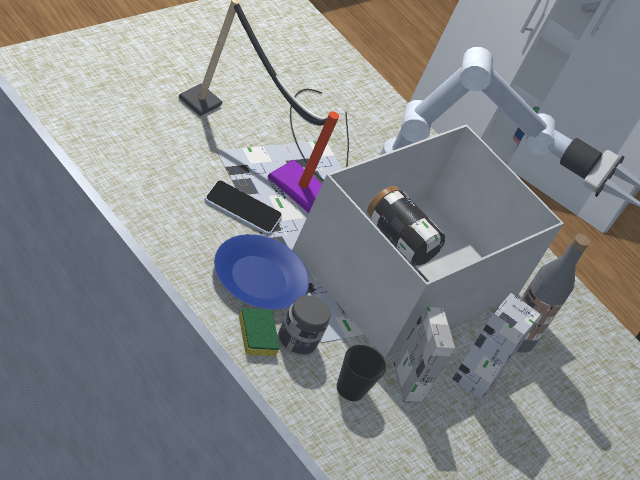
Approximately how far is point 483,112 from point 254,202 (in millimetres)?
1537

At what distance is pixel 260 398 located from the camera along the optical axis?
91.13 inches

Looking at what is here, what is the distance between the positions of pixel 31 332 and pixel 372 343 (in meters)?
0.66

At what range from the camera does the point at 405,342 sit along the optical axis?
273.5 cm

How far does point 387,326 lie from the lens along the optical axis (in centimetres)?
274.7

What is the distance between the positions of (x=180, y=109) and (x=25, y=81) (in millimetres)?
330

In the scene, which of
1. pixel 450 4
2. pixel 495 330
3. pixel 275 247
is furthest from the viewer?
pixel 450 4

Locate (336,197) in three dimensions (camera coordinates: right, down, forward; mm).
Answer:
(31, -81, 2747)

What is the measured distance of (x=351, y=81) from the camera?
3.34 meters

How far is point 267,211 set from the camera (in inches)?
115.72

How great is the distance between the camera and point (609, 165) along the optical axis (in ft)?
10.43

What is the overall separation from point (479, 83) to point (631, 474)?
2.771 feet

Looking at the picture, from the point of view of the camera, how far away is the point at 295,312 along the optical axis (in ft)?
8.71

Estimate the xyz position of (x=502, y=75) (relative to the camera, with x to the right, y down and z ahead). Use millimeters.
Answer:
(534, -481, 4220)

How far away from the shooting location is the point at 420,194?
10.163 ft

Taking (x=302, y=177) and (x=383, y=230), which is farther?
(x=302, y=177)

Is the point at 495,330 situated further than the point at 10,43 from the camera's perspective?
No
